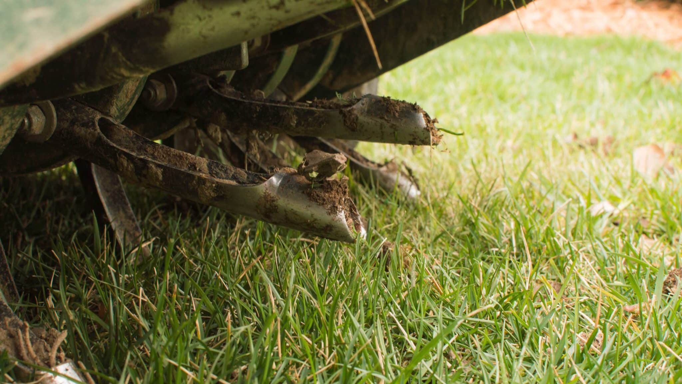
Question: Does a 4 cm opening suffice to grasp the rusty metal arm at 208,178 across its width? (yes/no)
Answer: yes

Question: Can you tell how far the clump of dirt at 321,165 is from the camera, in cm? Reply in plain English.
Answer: The distance between the lens and the clump of dirt at 321,165 is 39.2 cm.

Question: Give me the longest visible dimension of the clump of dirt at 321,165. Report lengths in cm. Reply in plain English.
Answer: The overall length of the clump of dirt at 321,165 works out to 2.0 cm.

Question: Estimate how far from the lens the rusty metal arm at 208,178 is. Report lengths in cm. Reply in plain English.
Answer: From the lens, the rusty metal arm at 208,178 is about 39.8 cm away.

